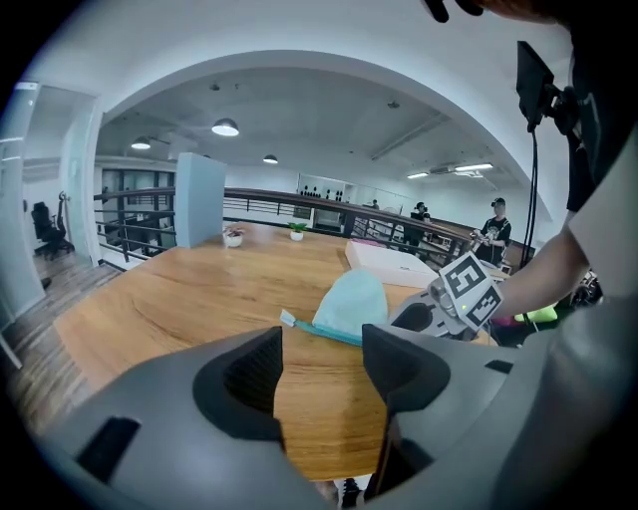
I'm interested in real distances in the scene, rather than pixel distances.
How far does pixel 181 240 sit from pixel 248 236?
0.977 ft

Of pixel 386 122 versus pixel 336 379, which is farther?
pixel 386 122

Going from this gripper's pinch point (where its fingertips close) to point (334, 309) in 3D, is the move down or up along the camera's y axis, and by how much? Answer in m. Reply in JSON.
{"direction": "down", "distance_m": 0.055}

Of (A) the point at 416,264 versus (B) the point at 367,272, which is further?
(A) the point at 416,264

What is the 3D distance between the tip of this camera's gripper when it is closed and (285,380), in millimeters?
132

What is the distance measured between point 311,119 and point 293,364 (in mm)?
5073

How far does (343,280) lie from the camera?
1.143 feet

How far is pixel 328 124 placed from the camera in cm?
355.3

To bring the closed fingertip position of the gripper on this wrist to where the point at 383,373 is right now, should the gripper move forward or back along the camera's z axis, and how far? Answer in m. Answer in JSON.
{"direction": "back", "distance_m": 0.043}

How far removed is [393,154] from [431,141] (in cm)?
172.0

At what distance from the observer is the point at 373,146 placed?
4446mm

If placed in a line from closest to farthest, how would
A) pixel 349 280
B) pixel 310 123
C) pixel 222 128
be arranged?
pixel 349 280 < pixel 222 128 < pixel 310 123

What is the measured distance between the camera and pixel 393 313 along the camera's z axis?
0.26m

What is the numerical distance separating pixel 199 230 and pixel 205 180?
185 mm

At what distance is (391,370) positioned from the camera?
0.06 meters

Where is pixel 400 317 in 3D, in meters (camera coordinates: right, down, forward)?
(0.144, 0.115, 0.241)

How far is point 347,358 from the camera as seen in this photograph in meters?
0.20

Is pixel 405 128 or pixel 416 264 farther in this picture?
pixel 405 128

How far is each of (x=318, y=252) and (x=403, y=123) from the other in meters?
4.34

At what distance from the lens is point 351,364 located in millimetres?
196

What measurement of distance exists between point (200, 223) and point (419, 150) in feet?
19.04

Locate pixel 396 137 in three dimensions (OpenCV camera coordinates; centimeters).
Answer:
(224.5, -342.1, 351.2)

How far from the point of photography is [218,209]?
57.7 cm

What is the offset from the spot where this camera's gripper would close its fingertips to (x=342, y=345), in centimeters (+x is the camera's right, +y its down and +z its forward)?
(2.9, 10.1, 11.8)

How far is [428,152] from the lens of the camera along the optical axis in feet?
11.85

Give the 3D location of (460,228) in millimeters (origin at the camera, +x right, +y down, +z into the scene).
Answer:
(4800, -860, 4031)

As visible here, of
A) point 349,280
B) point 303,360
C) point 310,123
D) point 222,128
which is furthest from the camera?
point 310,123
